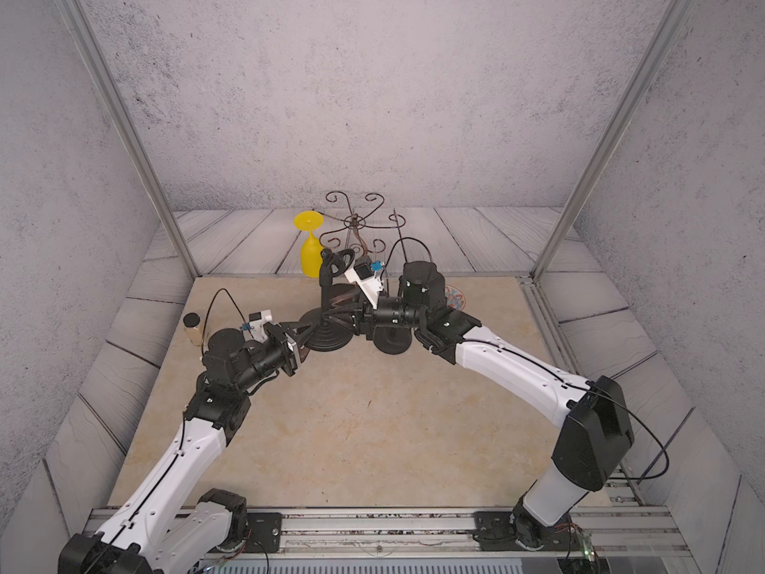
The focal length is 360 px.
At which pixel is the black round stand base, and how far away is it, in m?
(395, 340), 1.064 m
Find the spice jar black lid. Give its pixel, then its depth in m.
(191, 319), 0.992 m
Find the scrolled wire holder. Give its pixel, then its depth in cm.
(359, 224), 92.1 cm
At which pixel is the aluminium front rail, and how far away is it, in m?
(256, 535), 0.739 m
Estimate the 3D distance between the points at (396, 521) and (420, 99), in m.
0.952
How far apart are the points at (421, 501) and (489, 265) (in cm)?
79.9
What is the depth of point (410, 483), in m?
0.815
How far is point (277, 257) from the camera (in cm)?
121.8
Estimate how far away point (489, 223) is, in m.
1.127
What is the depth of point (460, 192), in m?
1.046
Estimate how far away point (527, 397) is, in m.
0.508
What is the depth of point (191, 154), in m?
0.950
